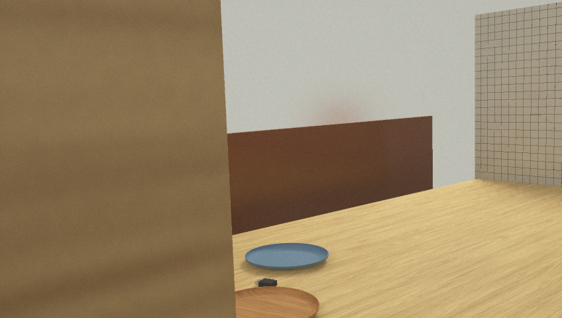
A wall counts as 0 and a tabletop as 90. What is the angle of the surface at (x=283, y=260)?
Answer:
90 degrees
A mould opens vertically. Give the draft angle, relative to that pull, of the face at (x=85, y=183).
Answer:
0 degrees
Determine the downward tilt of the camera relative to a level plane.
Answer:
6 degrees
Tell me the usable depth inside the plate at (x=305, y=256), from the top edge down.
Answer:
11 millimetres
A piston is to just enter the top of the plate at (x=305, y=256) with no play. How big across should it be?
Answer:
152 millimetres
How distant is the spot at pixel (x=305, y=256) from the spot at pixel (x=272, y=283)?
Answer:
172 millimetres
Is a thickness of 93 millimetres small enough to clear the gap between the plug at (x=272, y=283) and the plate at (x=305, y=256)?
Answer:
nope
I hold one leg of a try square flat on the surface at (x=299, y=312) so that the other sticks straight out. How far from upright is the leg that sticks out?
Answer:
0 degrees
